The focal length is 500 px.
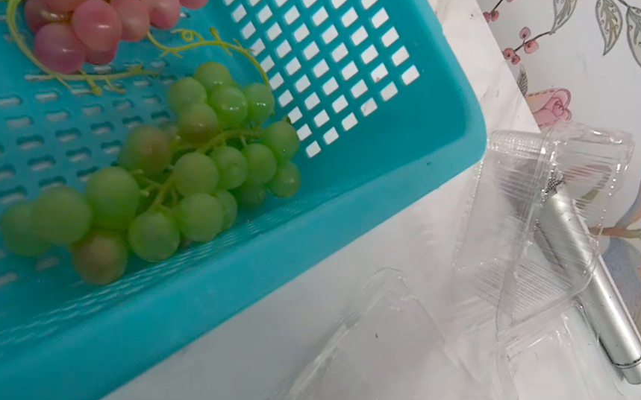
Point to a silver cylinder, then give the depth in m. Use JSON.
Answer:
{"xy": [591, 278], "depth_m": 0.454}

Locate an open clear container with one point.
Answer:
(343, 389)

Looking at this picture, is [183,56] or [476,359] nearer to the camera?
[183,56]

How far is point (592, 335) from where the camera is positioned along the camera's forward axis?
18.40 inches

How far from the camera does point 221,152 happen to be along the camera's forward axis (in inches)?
8.85

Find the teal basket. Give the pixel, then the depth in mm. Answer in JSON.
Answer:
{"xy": [419, 188], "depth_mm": 189}

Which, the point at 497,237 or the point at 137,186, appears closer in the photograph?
the point at 137,186

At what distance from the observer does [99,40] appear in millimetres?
219

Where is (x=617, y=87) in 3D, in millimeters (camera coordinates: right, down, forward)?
(360, -126, 591)

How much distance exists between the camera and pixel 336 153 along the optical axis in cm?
27.9

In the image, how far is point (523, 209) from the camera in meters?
0.46

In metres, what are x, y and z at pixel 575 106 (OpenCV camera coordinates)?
(0.326, -0.109, 0.625)

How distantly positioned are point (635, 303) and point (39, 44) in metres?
0.67

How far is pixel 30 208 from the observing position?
0.18m

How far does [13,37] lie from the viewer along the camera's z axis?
22.3 centimetres

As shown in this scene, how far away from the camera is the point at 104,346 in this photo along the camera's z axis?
0.10m

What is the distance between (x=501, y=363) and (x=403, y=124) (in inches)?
7.75

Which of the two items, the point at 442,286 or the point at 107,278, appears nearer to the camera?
the point at 107,278

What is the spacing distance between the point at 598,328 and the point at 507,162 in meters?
0.18

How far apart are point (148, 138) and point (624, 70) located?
0.58 meters
